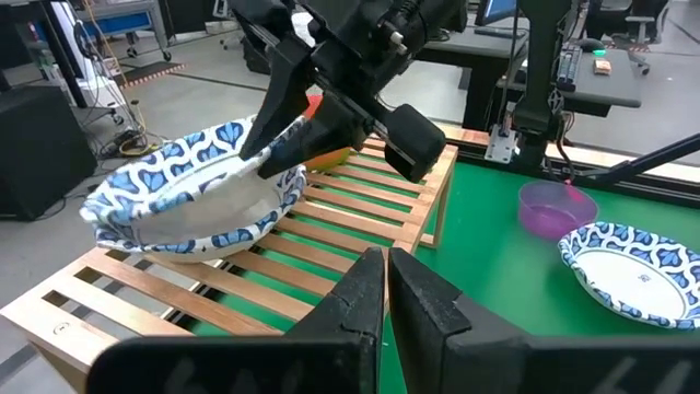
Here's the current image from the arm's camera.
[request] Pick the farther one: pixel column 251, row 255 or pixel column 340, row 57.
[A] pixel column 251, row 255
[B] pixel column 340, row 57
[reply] [A]
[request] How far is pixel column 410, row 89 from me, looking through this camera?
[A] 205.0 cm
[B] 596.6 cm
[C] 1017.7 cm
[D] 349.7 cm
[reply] [D]
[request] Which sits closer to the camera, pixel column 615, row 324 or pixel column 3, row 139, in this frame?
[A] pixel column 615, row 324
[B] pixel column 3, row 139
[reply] [A]
